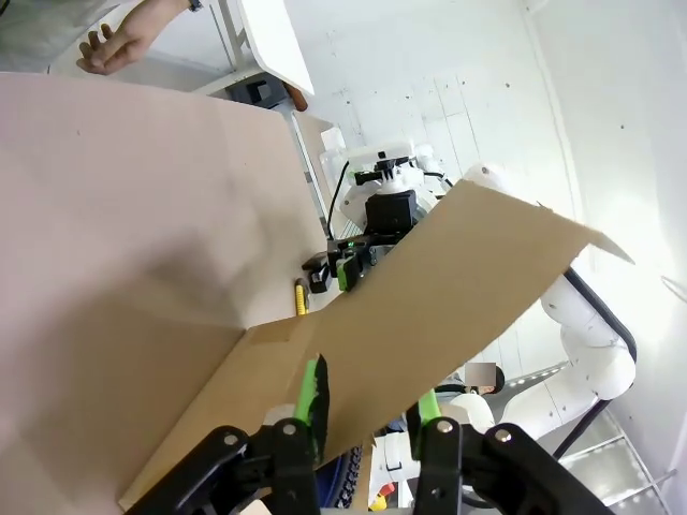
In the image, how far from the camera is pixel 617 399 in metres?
2.709

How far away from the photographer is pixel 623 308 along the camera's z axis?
99.21 inches

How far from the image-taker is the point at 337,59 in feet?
9.033

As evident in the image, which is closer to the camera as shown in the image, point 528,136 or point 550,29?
point 550,29

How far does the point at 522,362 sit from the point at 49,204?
4.028 m

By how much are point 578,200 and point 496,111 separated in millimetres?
1043

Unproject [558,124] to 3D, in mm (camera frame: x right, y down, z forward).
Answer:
(1770, -1143, 2737)

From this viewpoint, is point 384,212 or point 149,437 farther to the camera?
point 384,212

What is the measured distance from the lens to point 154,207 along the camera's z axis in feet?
0.955

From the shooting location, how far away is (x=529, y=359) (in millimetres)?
3534

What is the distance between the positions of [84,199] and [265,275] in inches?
10.84

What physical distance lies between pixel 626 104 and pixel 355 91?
6.494ft

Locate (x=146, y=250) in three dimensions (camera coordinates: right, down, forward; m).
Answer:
(-0.150, -0.010, 0.270)

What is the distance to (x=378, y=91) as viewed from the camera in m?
2.826

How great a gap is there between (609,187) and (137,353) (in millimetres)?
3013

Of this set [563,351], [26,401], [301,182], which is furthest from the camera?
[563,351]

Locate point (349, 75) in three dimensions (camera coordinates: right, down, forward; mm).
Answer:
(40, -1465, 2799)

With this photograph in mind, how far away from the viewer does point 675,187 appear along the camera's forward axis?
5.172 ft

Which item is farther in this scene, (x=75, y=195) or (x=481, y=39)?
(x=481, y=39)

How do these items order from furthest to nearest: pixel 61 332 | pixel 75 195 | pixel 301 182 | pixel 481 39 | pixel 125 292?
pixel 481 39, pixel 301 182, pixel 125 292, pixel 75 195, pixel 61 332

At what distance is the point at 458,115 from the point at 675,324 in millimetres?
2222

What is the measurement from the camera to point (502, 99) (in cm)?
274.2

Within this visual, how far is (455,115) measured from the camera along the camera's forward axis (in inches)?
111.58
